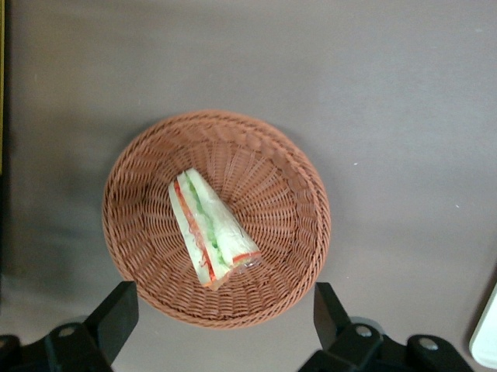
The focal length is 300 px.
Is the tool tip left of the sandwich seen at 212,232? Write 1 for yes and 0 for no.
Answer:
0
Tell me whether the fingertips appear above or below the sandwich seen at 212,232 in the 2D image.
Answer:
Below.
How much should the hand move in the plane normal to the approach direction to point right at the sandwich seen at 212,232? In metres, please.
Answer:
Left: 0.029 m, down: 0.024 m.
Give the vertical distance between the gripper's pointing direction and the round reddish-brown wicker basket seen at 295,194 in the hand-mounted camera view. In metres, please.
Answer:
Up: 0.006 m.
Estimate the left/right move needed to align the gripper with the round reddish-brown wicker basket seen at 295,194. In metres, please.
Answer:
Right: 0.073 m.
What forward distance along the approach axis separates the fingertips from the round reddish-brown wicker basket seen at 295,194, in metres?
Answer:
Around 0.240 m.
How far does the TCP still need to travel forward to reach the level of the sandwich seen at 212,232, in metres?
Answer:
Around 0.171 m.
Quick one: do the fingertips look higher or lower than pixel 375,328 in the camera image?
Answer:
Higher.
